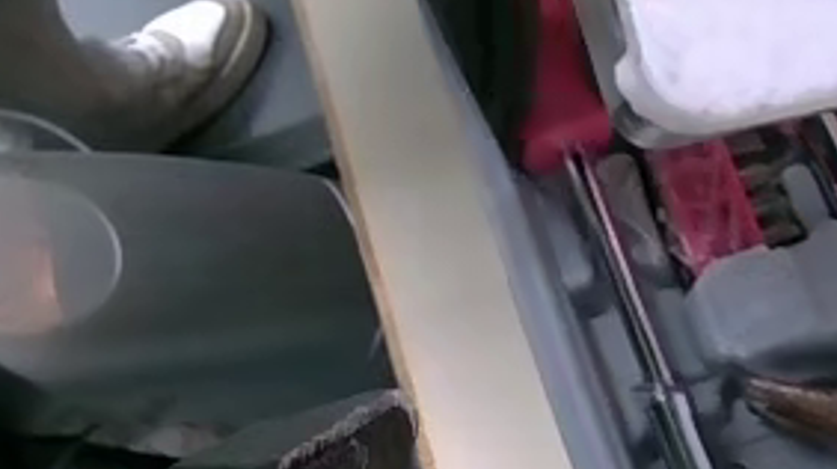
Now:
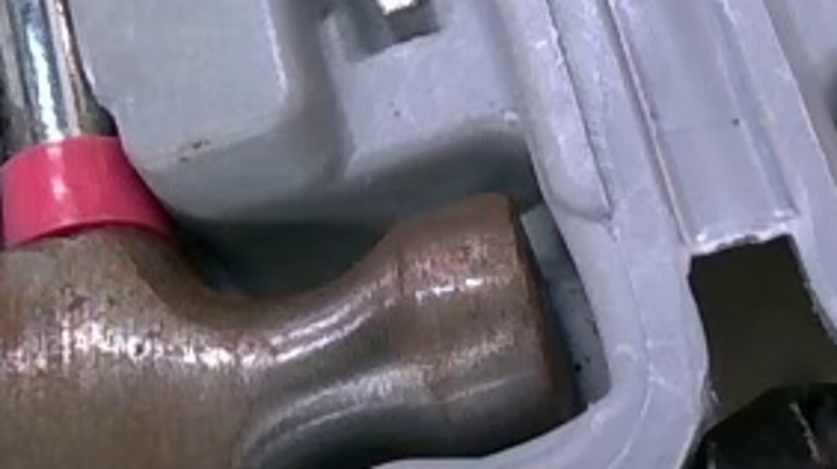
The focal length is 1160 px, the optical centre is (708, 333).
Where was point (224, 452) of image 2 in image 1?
out of view
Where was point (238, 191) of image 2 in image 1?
out of view
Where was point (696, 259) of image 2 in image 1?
out of view
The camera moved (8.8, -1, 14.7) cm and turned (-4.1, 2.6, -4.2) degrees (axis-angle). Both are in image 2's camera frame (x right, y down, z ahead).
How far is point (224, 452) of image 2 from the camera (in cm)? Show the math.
Match in image 1: out of view, so can't triangulate
Estimated depth ≈ 8.8 cm
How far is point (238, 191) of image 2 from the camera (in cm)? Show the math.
Match in image 1: out of view, so can't triangulate
Estimated depth ≈ 9.7 cm
